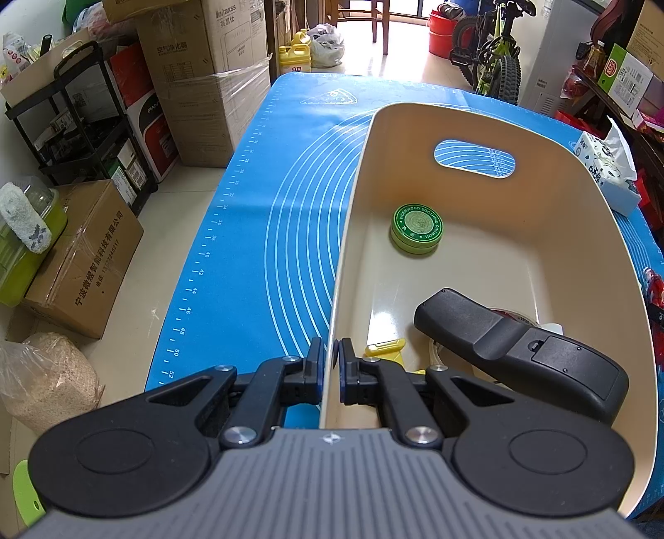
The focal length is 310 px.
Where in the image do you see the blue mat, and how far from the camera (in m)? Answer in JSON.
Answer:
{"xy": [269, 215], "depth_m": 0.306}

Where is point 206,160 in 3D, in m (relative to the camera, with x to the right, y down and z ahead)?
(-0.451, -0.391, 0.988)

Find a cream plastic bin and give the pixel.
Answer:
[352,232]

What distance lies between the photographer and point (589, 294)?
18.4 cm

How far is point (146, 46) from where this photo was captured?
0.590m

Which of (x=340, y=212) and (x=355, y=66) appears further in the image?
(x=355, y=66)

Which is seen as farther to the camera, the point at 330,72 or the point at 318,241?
the point at 330,72

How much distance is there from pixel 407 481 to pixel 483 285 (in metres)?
0.253

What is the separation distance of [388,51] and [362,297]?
82.40 inches

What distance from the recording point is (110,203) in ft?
2.223

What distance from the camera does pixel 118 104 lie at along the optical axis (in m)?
0.652

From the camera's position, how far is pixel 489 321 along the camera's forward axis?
0.622 ft

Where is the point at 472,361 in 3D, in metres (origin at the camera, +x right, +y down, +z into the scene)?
(0.090, 0.059, 0.181)

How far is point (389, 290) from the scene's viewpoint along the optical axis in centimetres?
26.0

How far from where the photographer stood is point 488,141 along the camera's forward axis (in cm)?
23.0

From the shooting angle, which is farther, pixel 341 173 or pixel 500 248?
pixel 341 173

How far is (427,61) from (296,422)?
2134 millimetres

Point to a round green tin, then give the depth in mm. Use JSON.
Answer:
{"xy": [415, 227], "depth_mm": 272}

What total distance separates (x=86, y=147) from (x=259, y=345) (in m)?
0.876

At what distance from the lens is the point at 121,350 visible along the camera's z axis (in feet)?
2.170
